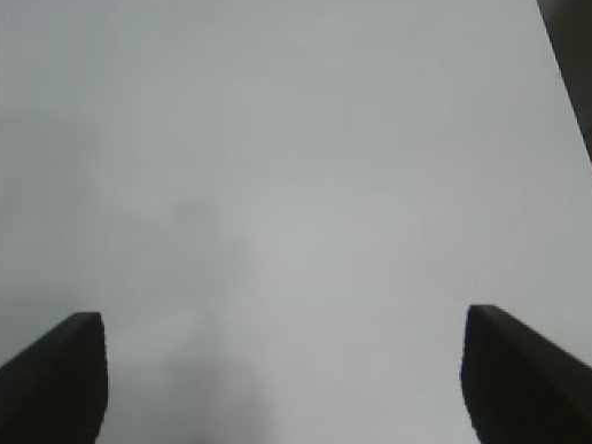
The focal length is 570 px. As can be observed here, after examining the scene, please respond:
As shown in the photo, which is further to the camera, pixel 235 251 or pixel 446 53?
pixel 446 53

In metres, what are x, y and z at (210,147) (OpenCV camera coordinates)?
(-0.062, -0.054, 0.412)

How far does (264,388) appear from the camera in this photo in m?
0.35

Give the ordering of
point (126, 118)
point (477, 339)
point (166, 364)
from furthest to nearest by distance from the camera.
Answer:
point (126, 118)
point (166, 364)
point (477, 339)

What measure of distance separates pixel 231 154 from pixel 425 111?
0.494 feet

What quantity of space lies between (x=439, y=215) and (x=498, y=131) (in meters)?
0.09

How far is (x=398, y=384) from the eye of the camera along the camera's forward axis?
35.3 centimetres

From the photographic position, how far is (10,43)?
44.0cm

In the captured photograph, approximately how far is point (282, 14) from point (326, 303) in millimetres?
247

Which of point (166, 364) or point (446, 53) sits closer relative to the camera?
point (166, 364)

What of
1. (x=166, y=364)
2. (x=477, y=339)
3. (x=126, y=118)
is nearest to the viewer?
(x=477, y=339)

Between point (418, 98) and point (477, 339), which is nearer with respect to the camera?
point (477, 339)

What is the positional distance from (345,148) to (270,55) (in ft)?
0.34

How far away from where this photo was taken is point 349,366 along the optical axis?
1.165 feet

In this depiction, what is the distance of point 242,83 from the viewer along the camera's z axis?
0.44 metres

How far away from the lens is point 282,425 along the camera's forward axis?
340 mm

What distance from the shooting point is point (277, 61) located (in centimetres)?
44.9

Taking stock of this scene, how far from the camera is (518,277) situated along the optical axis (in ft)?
1.27

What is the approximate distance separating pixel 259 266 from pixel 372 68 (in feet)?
0.61

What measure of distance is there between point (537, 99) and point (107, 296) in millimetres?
346

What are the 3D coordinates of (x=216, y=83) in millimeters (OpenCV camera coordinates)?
(-62, -107, 437)

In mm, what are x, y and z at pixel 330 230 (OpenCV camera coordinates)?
(24, 5, 392)

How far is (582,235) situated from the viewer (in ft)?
1.32
